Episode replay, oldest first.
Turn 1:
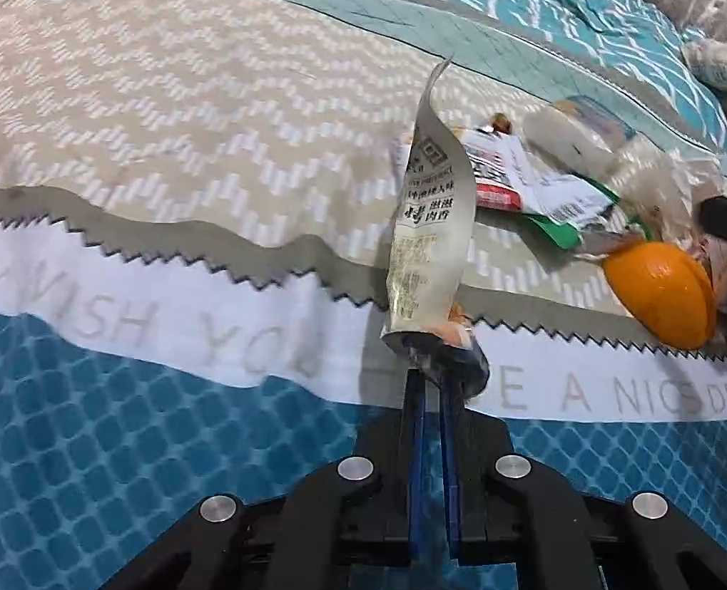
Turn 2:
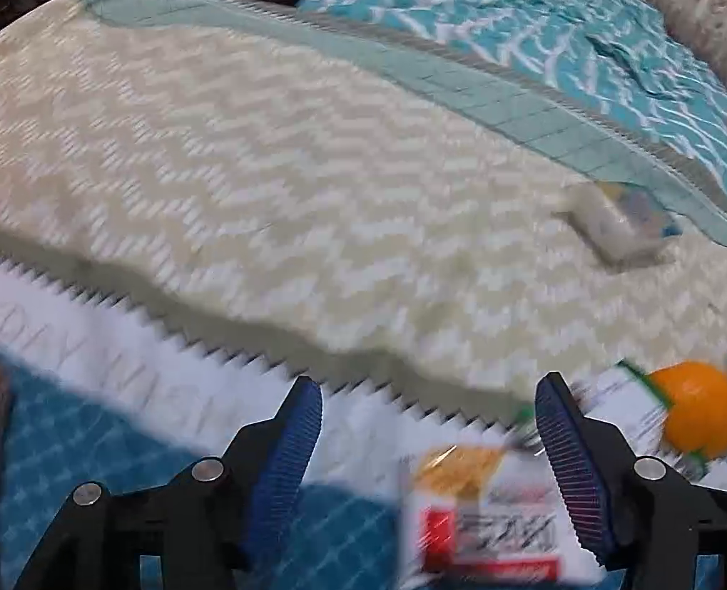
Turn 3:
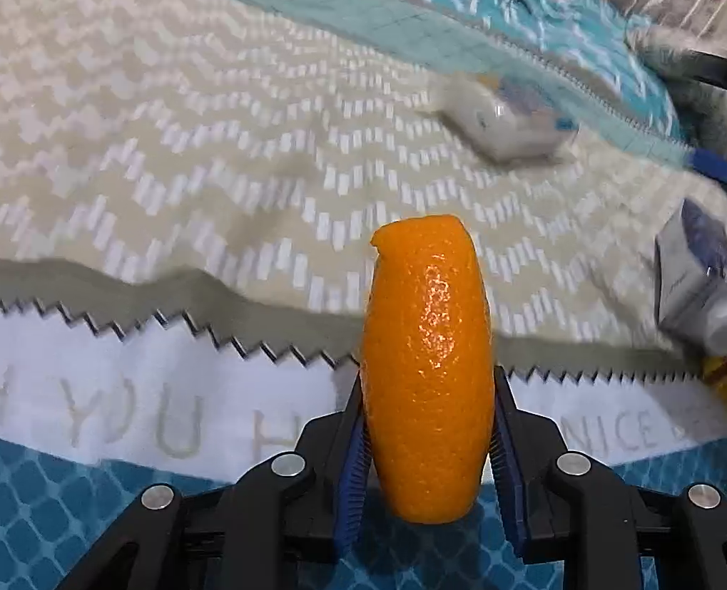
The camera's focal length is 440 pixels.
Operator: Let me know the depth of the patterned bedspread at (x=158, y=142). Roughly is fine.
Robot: Around 17 centimeters.
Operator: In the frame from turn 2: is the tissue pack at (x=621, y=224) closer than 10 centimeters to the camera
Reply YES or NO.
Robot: NO.
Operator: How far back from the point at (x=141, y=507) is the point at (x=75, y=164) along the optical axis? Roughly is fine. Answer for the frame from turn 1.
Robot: Around 7 centimeters.
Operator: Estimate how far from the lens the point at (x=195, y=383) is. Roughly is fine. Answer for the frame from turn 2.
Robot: Around 17 centimeters.
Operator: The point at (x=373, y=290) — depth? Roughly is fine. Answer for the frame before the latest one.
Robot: Around 22 centimeters.
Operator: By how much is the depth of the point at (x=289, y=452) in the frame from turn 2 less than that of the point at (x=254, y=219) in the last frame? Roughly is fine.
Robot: 7 centimeters.
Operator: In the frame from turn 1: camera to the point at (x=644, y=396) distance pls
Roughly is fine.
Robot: Around 18 centimeters.
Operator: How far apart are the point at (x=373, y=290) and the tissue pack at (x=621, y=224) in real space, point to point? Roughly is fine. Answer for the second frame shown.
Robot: Around 19 centimeters.
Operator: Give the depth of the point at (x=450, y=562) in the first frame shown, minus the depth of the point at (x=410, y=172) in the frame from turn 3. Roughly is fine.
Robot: -11 centimeters.
